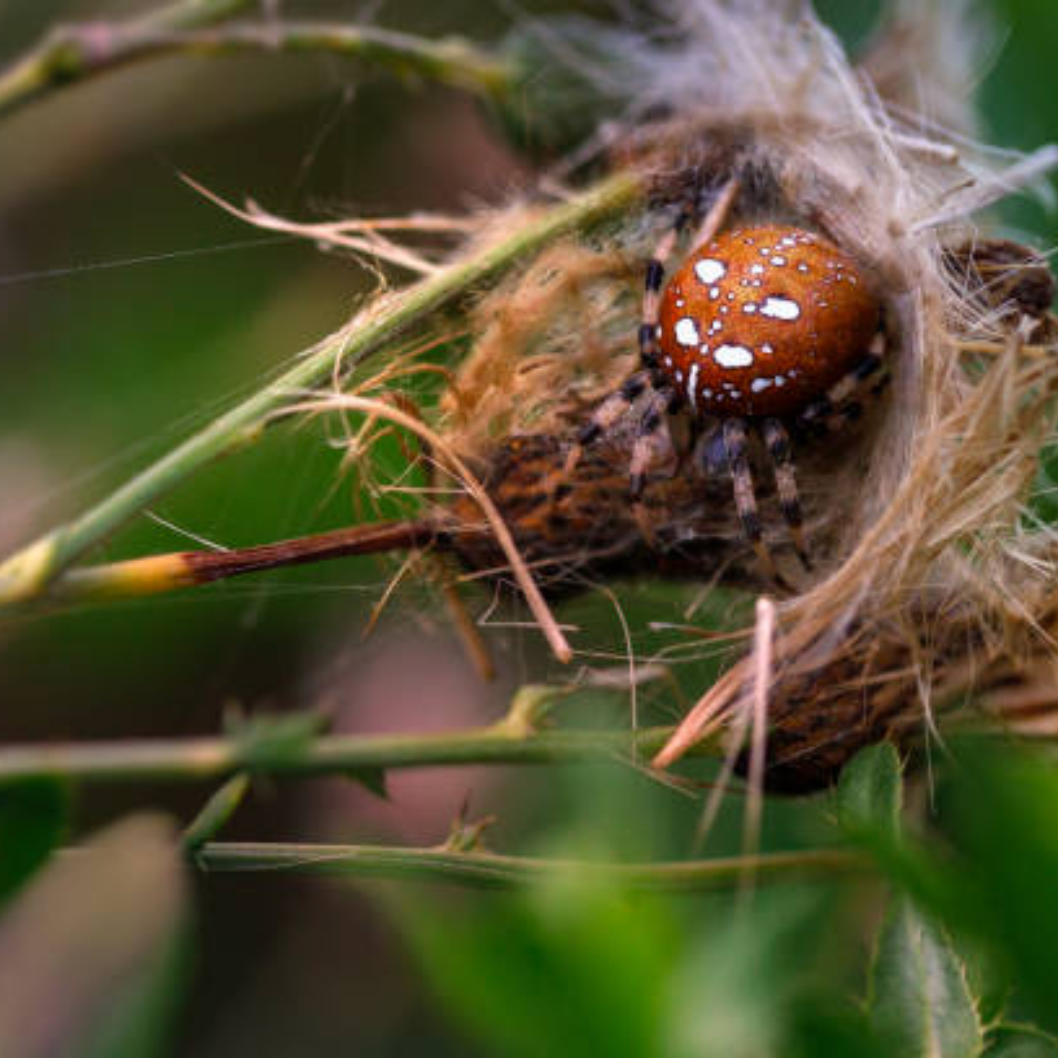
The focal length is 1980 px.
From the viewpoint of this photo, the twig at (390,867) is 107mm away.
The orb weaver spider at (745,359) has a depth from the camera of 120mm.
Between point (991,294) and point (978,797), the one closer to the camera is point (978,797).
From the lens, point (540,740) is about 113mm away.
